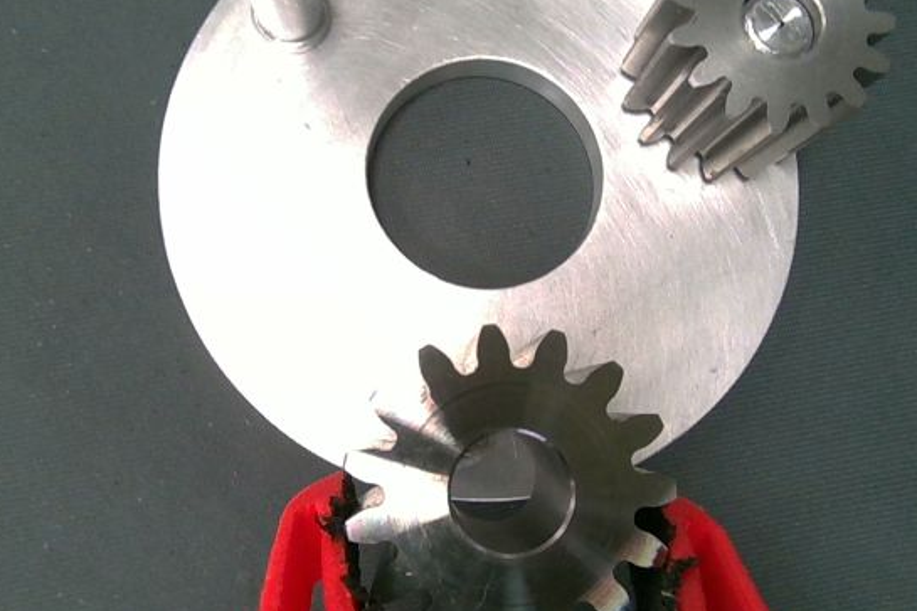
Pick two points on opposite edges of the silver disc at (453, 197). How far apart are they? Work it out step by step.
Physical size ≈ 13.1 cm
Edges: (162, 197), (796, 197)
Apparent size = 796 − 162 = 634 px
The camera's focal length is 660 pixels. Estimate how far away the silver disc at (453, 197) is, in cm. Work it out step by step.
Depth = focal length × physical size / apparent size = 660 × 13.1 / 634 = 13.6 cm
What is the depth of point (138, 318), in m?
0.136
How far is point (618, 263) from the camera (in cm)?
13.4
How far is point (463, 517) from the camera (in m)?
0.081
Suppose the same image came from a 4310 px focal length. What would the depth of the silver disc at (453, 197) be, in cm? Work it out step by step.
Depth = focal length × physical size / apparent size = 4310 × 13.1 / 634 = 89.1 cm
